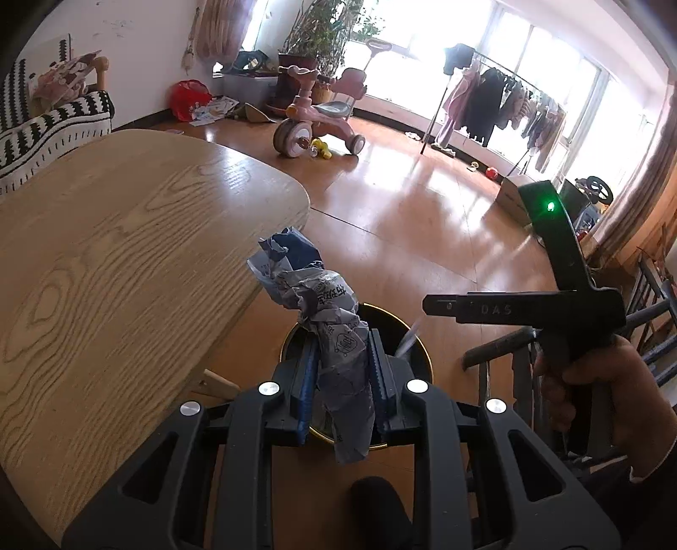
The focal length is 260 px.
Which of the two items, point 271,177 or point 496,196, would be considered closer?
point 271,177

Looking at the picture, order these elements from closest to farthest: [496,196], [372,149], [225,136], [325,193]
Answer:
[325,193]
[225,136]
[372,149]
[496,196]

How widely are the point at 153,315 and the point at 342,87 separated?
1.75 metres

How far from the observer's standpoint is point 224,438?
2.39 inches

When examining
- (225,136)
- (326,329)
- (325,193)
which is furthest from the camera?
(225,136)

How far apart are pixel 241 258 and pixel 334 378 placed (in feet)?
0.43

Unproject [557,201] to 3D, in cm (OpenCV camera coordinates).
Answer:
(14.7, -4.9, 12.4)

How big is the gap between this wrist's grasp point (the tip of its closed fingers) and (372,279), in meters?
0.76

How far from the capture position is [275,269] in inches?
4.90

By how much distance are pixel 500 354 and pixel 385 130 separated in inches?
105.25

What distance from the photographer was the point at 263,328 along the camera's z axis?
64.6cm

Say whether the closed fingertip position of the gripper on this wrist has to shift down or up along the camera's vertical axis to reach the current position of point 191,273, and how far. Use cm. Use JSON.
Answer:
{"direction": "up", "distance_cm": 3.5}

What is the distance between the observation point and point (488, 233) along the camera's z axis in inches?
58.05

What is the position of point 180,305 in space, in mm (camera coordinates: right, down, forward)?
(-109, 22, 154)

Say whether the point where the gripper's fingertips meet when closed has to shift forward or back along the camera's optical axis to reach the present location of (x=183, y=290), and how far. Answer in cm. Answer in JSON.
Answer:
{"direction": "forward", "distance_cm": 3.2}

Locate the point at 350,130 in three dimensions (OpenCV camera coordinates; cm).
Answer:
(6.9, -95.0, 153.9)

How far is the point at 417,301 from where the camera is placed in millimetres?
869

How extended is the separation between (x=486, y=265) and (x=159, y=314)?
1.37 meters

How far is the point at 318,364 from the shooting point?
0.11 m

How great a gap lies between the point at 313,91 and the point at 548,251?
2518 millimetres

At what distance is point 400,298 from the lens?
0.85 m

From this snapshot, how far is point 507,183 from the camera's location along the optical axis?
182.9 cm

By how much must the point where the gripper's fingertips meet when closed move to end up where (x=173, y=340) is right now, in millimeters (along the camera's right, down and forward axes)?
(-105, 7, 6)

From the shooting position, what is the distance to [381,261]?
956 mm

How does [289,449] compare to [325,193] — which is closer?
[289,449]

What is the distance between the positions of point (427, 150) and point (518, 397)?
2579 millimetres
